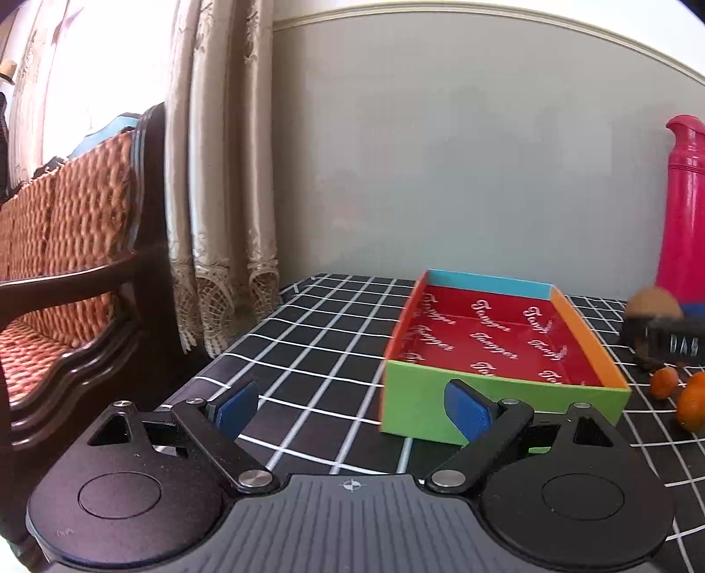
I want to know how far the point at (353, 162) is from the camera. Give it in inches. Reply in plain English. In this image, the depth of the point at (353, 162) is roughly 22.1 in.
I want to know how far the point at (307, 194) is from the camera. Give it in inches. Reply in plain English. In this image, the depth of the point at (307, 194) is roughly 23.7 in.
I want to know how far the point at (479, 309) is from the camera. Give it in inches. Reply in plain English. In this image, the depth of the point at (479, 309) is roughly 15.2 in.
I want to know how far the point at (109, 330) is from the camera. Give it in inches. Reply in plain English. In this image, the depth of the point at (109, 330) is roughly 20.4 in.
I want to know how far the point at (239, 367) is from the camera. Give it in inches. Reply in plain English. In this image, the depth of the point at (239, 367) is roughly 11.3 in.
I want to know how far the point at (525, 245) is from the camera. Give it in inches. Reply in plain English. In this image, the depth of the point at (525, 245) is roughly 20.5 in.
